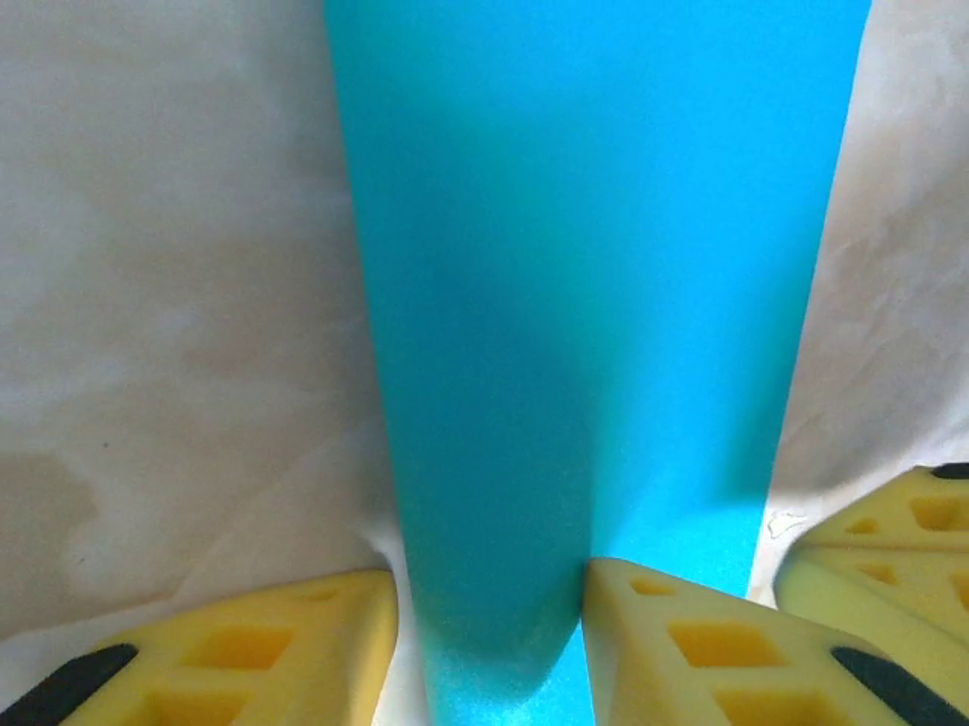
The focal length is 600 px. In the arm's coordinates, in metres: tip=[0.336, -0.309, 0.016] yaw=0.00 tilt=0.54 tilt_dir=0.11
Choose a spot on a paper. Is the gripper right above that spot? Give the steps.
Paper: at (606, 273)
Where the gripper would land: (479, 585)
Error right in the picture ≈ 0.021 m
Error up in the picture ≈ 0.047 m
Picture right, in the arm's axes = (cos(yaw), sin(yaw)) = (cos(0.00), sin(0.00)) = (1.000, 0.000)
Picture up, in the arm's axes = (-sin(yaw), cos(yaw)) = (0.000, 1.000)
Move = error right · picture right + error up · picture up = 0.021 · (1.000, 0.000) + 0.047 · (0.000, 1.000) = (0.021, 0.047) m
Target = tip + move = (0.336, -0.309) + (0.021, 0.047) = (0.357, -0.262) m
Length of the move = √(0.021² + 0.047²) = 0.051 m
Lined up (within 0.02 m)? 0.051 ≥ 0.02, so no
